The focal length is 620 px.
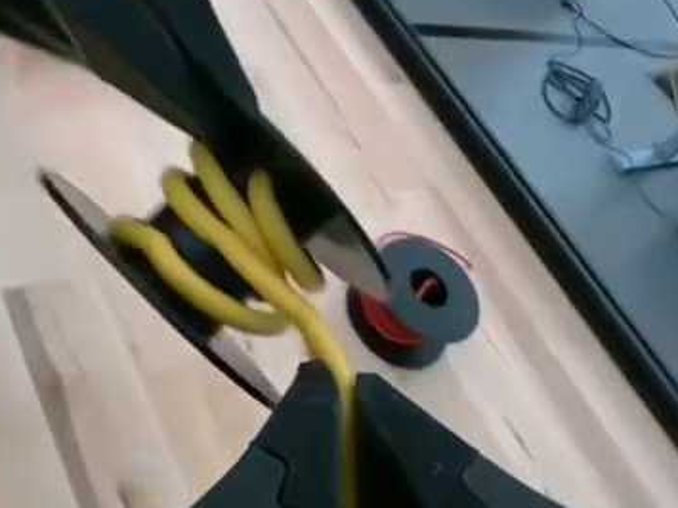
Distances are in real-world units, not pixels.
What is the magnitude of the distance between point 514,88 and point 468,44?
0.241 m

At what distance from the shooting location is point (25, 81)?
339 mm

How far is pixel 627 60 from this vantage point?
3075 mm

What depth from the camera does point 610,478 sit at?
37.2 centimetres

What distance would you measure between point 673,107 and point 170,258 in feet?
10.879

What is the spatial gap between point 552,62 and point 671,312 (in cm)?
119.7

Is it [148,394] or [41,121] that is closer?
[148,394]

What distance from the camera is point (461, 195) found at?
469mm

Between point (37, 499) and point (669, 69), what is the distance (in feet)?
11.826

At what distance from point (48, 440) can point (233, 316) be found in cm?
16.9

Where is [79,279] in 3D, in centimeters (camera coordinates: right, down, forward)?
(-12.3, 1.2, 28.5)

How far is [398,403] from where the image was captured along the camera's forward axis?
9.1cm

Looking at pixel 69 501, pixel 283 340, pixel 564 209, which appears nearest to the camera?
pixel 69 501

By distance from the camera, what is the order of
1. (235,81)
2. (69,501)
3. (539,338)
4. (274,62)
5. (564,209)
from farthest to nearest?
(564,209) → (274,62) → (539,338) → (69,501) → (235,81)

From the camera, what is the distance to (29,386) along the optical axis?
0.246 m

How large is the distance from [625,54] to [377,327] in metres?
3.226

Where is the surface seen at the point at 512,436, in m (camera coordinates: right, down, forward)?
(0.098, 0.104, 0.356)

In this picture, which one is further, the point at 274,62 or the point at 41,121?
the point at 274,62

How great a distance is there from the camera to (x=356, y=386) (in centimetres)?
9.7

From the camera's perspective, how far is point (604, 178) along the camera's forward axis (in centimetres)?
228.7

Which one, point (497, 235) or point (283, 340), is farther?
point (497, 235)

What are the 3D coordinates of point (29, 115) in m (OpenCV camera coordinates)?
(-0.168, -0.075, 0.327)

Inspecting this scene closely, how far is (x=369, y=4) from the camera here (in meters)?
0.559
